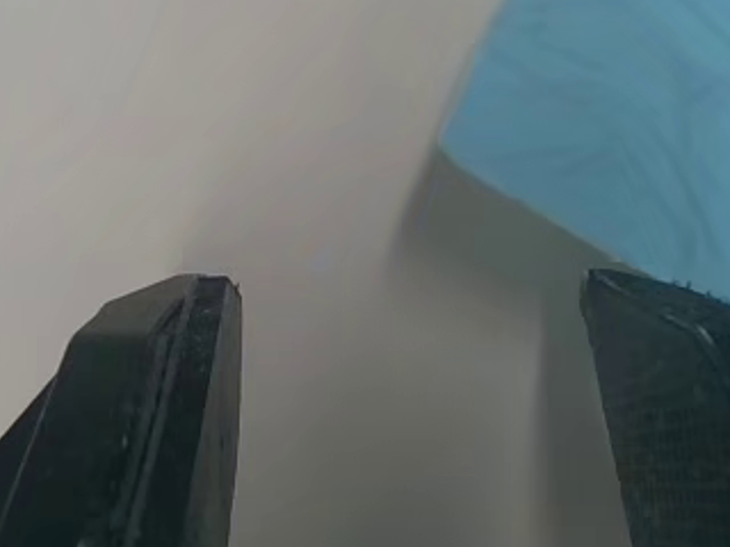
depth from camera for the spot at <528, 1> Approximately 127 mm.
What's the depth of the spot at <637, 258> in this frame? Approximately 108 mm.
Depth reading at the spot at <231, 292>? Approximately 88 mm.
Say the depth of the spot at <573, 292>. Approximately 109 mm.
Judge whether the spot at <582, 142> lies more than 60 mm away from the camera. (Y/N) Y.
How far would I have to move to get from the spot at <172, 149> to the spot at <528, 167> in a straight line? Approximately 51 mm.
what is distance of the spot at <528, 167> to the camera Approximately 116 mm.
